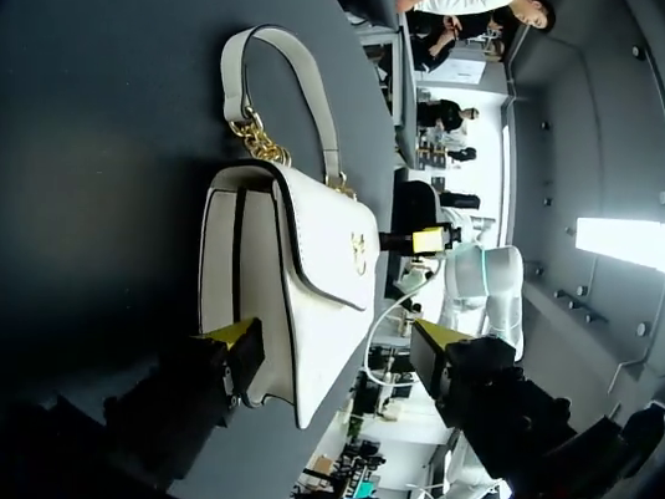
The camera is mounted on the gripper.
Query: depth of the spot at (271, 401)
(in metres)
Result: 0.213 m.
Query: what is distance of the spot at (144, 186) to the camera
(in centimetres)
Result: 9.0 cm.
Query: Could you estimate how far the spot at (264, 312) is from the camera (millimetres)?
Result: 113 mm.
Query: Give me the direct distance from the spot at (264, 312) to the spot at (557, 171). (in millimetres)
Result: 4741 mm.
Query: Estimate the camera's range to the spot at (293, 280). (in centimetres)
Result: 10.8 cm.
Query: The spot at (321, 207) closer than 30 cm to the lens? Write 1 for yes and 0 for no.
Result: 1
